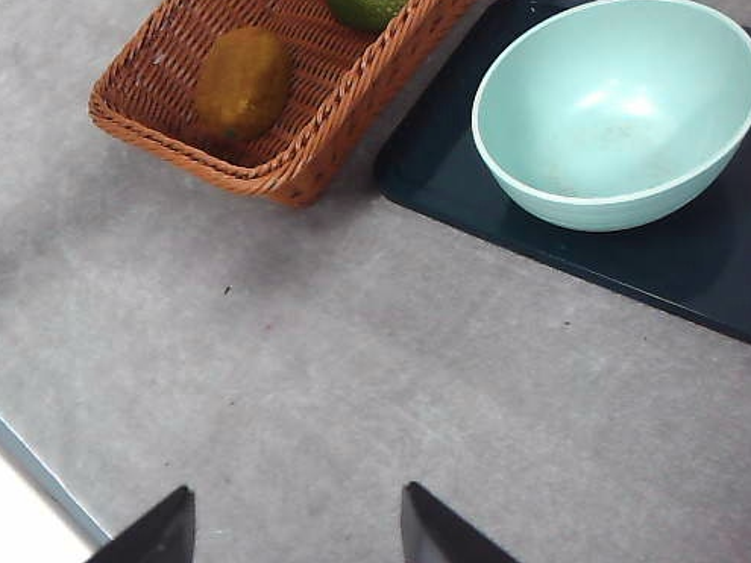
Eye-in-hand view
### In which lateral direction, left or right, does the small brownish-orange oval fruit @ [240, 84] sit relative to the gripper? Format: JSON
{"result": "left"}

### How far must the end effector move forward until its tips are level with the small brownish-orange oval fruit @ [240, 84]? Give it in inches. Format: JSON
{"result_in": 13.9}

